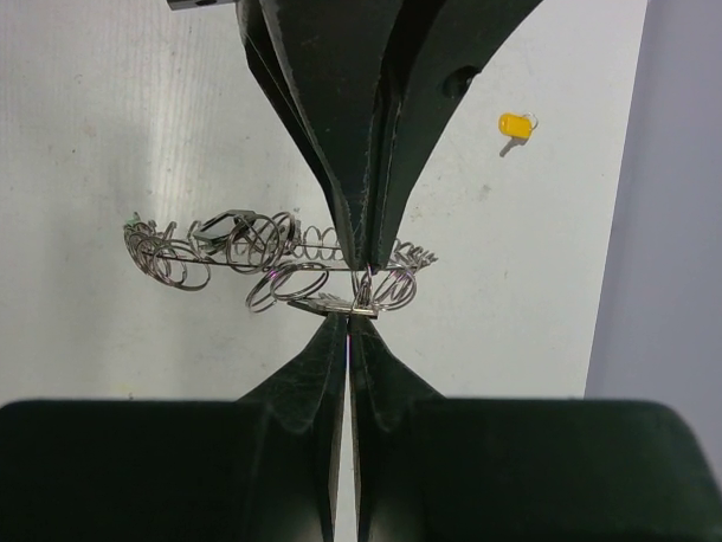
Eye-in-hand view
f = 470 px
The distance from the camera to the surface at (362,131) is 4.0 inches.
The z-distance from the camera to the surface at (687,238) is 23.0 inches.
The surface at (83,166) appears at a camera distance of 11.7 inches.
From the camera's viewpoint, the closer of the surface at (307,199) and the surface at (438,63) is the surface at (438,63).
From where the picture was taken, the surface at (674,136) is about 23.8 inches away.
The surface at (14,393) appears at a camera distance of 11.5 inches.
